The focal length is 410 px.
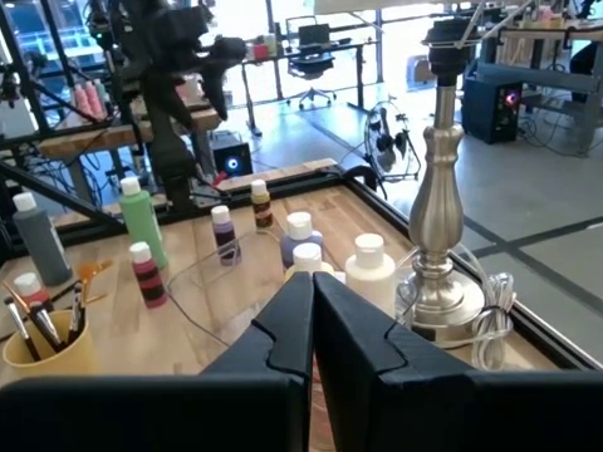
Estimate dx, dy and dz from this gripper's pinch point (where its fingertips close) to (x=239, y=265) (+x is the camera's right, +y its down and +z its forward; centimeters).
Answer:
(-11.0, 4.8, 57.6)

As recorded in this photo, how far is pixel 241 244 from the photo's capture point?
0.751m

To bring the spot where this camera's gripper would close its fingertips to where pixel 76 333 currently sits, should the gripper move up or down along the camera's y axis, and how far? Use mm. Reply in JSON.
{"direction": "down", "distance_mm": 97}

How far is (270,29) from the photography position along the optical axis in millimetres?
3667

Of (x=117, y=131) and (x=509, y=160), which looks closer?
(x=117, y=131)

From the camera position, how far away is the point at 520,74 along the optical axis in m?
3.131

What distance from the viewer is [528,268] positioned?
193.6 centimetres

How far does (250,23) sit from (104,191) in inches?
90.50

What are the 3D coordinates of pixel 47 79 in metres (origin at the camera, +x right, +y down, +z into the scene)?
(-1.354, -0.780, 2.093)

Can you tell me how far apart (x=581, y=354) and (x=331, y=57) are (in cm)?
403.0

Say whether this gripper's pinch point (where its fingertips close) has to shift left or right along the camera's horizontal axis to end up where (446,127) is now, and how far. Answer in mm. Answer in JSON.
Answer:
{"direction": "right", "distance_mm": 140}

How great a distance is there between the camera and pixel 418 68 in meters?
4.783

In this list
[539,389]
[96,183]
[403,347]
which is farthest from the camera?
[96,183]

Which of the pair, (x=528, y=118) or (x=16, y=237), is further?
(x=528, y=118)

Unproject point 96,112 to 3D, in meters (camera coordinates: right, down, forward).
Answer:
(-0.941, -0.521, 1.818)

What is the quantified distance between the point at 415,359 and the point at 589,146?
3597mm

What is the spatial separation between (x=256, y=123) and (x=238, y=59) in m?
3.899

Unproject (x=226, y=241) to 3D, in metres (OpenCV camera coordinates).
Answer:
(-0.124, 0.026, 0.674)

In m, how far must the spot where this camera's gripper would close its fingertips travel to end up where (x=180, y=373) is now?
0.435

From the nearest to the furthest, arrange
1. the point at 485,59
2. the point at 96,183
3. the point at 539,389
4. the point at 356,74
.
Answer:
1. the point at 539,389
2. the point at 96,183
3. the point at 485,59
4. the point at 356,74

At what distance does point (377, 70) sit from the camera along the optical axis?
4670 millimetres

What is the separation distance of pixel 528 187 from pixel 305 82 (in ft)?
9.301

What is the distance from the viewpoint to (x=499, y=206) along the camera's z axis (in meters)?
2.482

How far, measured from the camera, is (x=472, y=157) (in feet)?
10.438

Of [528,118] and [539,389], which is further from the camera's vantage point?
[528,118]

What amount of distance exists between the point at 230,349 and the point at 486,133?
3.589 m

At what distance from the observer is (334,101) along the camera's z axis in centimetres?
484.7
